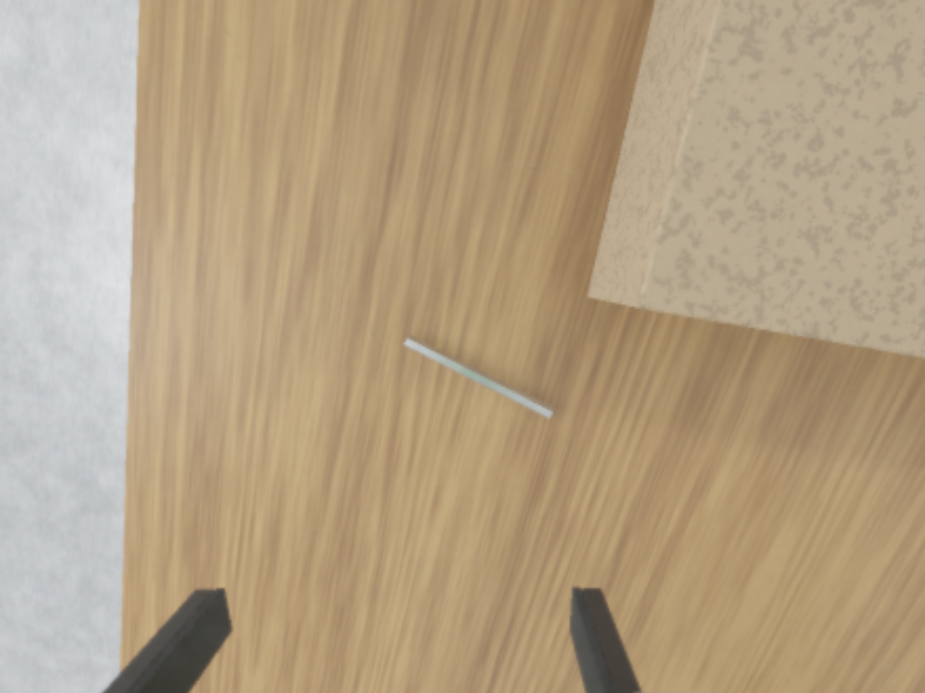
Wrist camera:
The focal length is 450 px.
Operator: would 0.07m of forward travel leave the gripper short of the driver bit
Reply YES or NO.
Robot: YES
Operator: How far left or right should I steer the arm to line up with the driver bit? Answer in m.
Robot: 0.019 to the right
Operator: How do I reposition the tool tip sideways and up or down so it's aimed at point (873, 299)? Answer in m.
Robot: 0.128 to the right; 0.071 up
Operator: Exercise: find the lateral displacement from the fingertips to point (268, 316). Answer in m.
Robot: 0.081 to the left
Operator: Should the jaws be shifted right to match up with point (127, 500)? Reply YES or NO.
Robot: NO
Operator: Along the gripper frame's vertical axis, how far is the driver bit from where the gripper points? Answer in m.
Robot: 0.031 up
